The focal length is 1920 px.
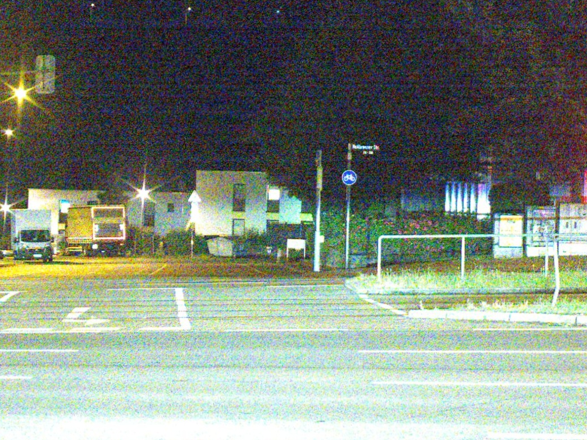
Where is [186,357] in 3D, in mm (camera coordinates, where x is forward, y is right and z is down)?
(19741, -1098, 1397)

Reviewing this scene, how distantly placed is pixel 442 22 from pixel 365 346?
39.0m

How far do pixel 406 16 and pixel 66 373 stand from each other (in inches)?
1672

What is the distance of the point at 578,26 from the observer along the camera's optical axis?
5233 centimetres

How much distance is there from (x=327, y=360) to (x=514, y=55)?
32735 millimetres

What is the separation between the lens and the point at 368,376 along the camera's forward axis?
1786 cm

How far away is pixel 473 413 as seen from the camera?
14859 mm

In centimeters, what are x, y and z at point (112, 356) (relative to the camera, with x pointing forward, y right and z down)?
(1989, -187, 140)

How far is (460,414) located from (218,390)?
8.10ft

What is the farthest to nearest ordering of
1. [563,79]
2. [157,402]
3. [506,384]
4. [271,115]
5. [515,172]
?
[271,115] → [515,172] → [563,79] → [506,384] → [157,402]

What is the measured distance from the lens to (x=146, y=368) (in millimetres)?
18300

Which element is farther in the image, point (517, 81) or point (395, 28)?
point (395, 28)

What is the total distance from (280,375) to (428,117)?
40.4 m

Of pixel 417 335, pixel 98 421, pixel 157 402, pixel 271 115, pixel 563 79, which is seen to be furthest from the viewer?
pixel 271 115

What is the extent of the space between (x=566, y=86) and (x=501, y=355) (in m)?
31.8

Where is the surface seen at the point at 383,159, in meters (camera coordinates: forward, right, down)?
(58.77, 2.74, -1.83)

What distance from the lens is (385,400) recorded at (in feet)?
51.5

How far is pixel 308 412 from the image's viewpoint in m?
14.9

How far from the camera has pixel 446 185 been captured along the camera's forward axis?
71.4m

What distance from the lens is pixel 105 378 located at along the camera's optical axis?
17.3m

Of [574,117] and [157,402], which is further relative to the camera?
[574,117]

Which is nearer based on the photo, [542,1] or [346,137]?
[542,1]

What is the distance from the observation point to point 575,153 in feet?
168
